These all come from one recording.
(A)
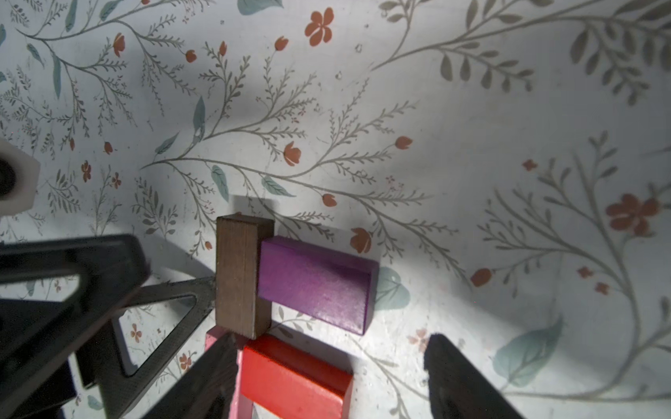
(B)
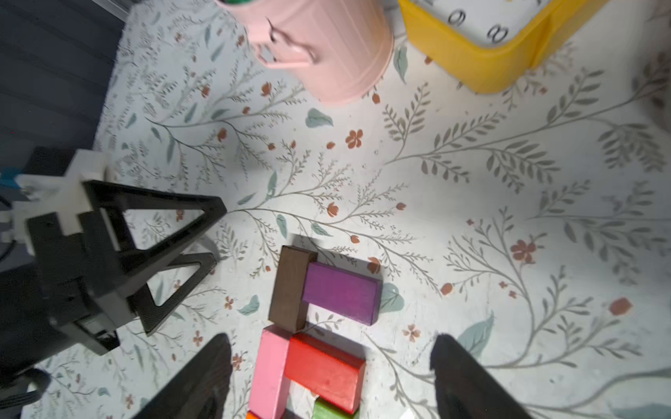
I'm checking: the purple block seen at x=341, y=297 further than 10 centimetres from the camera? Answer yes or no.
Yes.

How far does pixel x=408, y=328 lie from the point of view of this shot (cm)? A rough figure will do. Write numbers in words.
Nineteen centimetres.

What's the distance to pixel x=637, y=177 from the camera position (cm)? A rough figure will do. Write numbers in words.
Fifteen centimetres.

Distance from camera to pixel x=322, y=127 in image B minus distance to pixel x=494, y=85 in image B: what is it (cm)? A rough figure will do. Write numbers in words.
Seven centimetres.

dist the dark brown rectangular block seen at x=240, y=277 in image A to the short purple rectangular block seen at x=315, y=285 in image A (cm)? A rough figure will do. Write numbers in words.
Five centimetres.

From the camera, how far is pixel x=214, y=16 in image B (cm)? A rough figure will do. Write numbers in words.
Thirty-five centimetres.

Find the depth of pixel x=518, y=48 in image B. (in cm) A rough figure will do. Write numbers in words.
Fifteen centimetres.

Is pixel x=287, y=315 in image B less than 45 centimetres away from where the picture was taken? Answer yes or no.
Yes.

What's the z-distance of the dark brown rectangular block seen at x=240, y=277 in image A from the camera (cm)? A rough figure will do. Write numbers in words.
Fifteen centimetres.

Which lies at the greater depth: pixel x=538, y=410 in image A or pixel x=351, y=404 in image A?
Pixel x=351, y=404 in image A.

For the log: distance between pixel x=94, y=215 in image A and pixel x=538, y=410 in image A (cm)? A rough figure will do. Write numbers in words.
Thirty-two centimetres.

